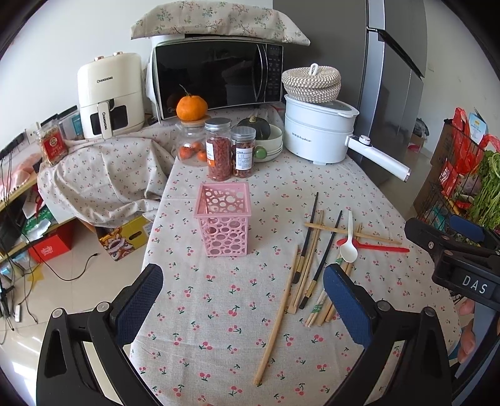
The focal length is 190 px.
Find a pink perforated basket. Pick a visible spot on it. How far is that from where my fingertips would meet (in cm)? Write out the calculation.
Where the fingertips would meet: at (244, 260), depth: about 13.1 cm
Pink perforated basket: at (222, 206), depth: about 32.8 cm
Ahead = object depth - fingertip depth = 32.8 - 13.1 = 19.7 cm
Right of the fingertips: about -3.7 cm
Down from the fingertips: about -4.2 cm
Total distance = sqrt(ahead^2 + right^2 + down^2) = sqrt(19.7^2 + (-3.7)^2 + (-4.2)^2) = 20.5 cm
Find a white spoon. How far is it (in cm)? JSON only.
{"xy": [347, 250], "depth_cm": 30.5}
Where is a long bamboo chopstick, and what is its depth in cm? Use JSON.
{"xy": [308, 224], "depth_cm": 35.4}
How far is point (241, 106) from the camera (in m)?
0.653
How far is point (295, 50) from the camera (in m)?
0.627
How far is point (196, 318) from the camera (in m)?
0.235
